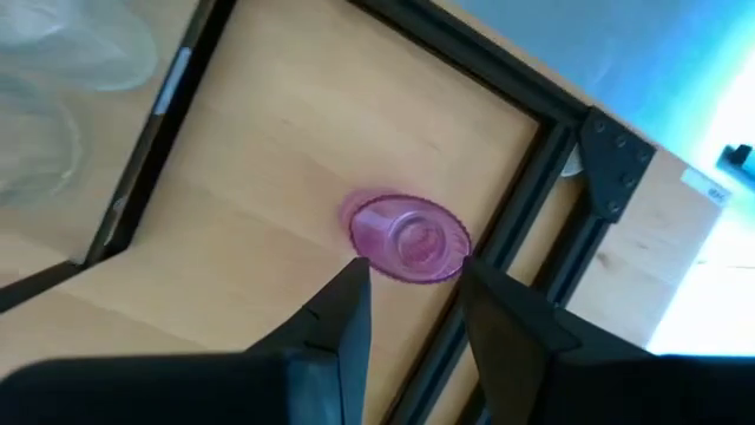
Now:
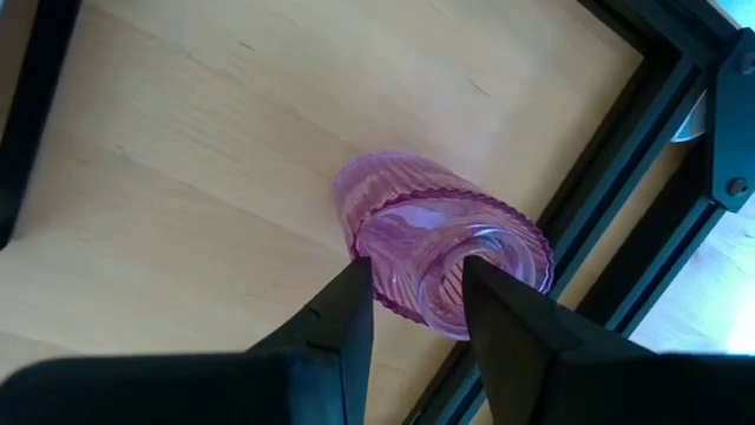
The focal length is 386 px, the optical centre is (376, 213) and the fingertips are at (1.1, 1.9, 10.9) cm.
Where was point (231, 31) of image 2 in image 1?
[277, 114]
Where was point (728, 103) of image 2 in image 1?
[592, 150]
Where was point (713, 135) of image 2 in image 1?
[587, 170]
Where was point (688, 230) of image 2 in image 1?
[587, 239]
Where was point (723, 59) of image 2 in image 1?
[582, 124]
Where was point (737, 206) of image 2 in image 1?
[615, 219]
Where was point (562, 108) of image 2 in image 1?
[490, 156]
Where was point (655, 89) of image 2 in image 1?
[544, 143]
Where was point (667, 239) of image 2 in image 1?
[573, 245]
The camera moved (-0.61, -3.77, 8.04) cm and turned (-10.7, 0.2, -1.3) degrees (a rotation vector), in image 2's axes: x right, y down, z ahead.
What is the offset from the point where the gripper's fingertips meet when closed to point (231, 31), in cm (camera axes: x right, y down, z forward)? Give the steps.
Match in image 1: (277, 114)
Lens distortion: small
Corrected for the turn = (277, 114) rotated by (10.7, -0.2, 1.3) degrees = (272, 30)
Shift in x = 272 − 231 = 41 px
Pixels from centre = 272 − 376 = -104 px
Depth = (focal length × move right − pixels from centre × move ahead) ÷ shift = (386 × (-0.61) − (-104) × 8.04) ÷ 41 = (-235.46 − (-836.16)) ÷ 41 = 600.7 ÷ 41 = 14.7 cm
Right of the camera = (x − centre x) × depth ÷ focal length = (231 − 376) × 14.7 ÷ 386 = -5.5 cm
Down from the camera = (y − centre y) × depth ÷ focal length = (31 − 213) × 14.7 ÷ 386 = -6.9 cm
Offset = (right, down, depth) − fingertips = (-5.5, -6.9, 14.7) − (1.1, 1.9, 10.9) = (-6.6, -8.8, 3.8) cm
Between the fingers? no
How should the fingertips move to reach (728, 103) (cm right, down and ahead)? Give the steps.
Match in image 1: (592, 150)
Lens distortion: small
Corrected for the turn = (592, 150) rotated by (10.7, -0.2, 1.3) degrees = (603, 78)
Shift in x = 603 − 728 = -125 px
Pixels from centre = 603 − 376 = 227 px
Depth = (focal length × move right − pixels from centre × move ahead) ÷ shift = (386 × (-0.61) − 227 × 8.04) ÷ (-125) = (-235.46 − 1825.08) ÷ (-125) = -2060.54 ÷ (-125) = 16.5 cm
Right of the camera ≈ 15.3 cm
Down from the camera ≈ -4.8 cm
Offset = (right, down, depth) − fingertips = (15.3, -4.8, 16.5) − (1.1, 1.9, 10.9) = (14.2, -6.7, 5.6) cm
Between the fingers? no
